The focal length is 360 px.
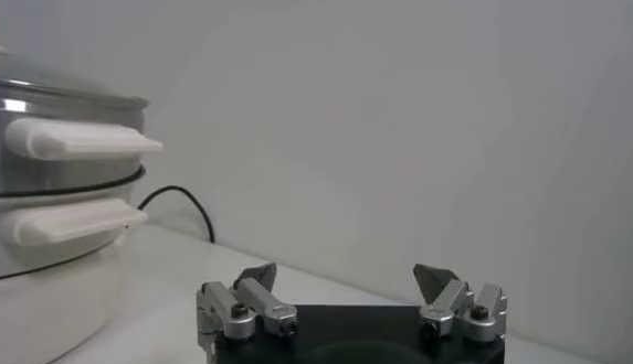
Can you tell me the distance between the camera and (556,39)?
418mm

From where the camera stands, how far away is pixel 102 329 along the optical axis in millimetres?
355

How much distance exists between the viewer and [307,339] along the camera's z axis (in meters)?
0.140

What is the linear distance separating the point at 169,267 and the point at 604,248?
56.0cm

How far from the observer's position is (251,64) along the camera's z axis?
569 millimetres

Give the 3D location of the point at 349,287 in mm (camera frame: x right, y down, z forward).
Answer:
(50, 157, 536)

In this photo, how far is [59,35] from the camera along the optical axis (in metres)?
0.694

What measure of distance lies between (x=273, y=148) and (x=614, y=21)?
459mm

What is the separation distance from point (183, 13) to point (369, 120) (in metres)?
0.359

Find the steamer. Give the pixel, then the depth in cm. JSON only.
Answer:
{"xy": [39, 235], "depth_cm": 22.9}

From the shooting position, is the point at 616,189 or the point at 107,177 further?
the point at 616,189

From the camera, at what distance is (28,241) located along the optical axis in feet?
0.756

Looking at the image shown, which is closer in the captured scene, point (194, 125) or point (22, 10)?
point (194, 125)

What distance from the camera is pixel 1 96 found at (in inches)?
8.58

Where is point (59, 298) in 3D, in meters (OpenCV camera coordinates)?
(-0.196, 0.089, 0.280)

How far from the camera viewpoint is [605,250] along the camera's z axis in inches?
16.44

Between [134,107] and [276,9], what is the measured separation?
32.0cm

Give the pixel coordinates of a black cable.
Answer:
[199, 205]

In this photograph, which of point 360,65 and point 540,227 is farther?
point 360,65
